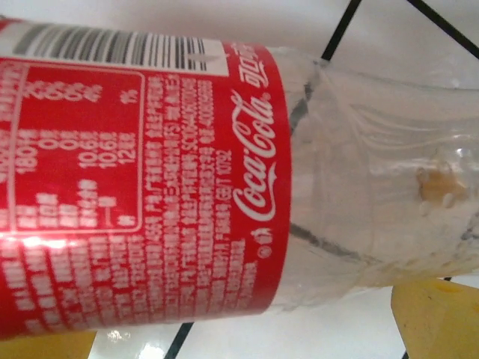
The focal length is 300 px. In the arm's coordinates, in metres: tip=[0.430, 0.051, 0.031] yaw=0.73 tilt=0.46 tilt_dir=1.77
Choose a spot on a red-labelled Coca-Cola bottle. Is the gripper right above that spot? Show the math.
Red-labelled Coca-Cola bottle: at (150, 187)
Going straight down, the gripper lands at: (233, 271)
Offset right in the image ≈ -0.024 m
Offset up in the image ≈ 0.038 m
Image right, in the arm's axes = (cos(yaw), sin(yaw)) = (cos(0.73), sin(0.73)) = (0.745, 0.667)
Image up, in the arm's axes = (-sin(yaw), cos(yaw)) = (-0.667, 0.745)
Move = offset right * image right + offset up * image up = -0.024 * (0.745, 0.667) + 0.038 * (-0.667, 0.745) = (-0.043, 0.012) m
Goal = tip + move = (0.430, 0.051) + (-0.043, 0.012) = (0.387, 0.063) m
Length of the move = sqrt((-0.043)^2 + 0.012^2) = 0.045 m
Lined up (within 0.02 m)? 0.045 >= 0.02, so no
